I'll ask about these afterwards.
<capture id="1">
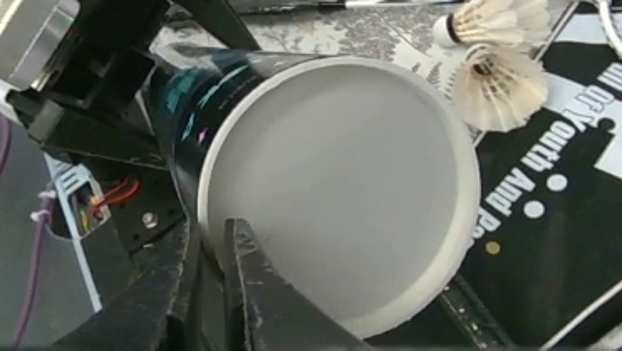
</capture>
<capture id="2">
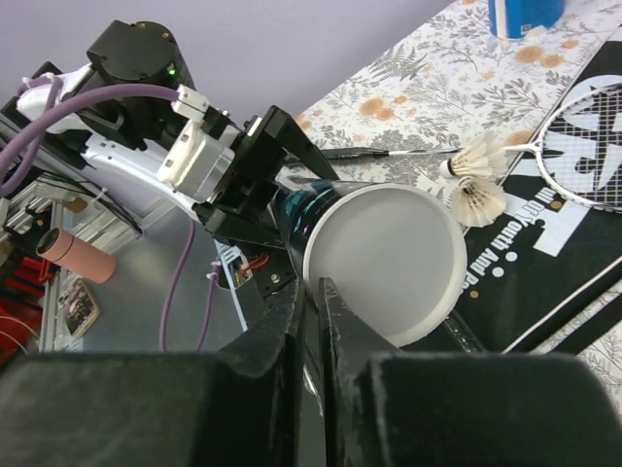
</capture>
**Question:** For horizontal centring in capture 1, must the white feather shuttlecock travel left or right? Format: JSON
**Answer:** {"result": "left"}

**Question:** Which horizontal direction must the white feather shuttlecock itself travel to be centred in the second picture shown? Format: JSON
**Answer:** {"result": "left"}

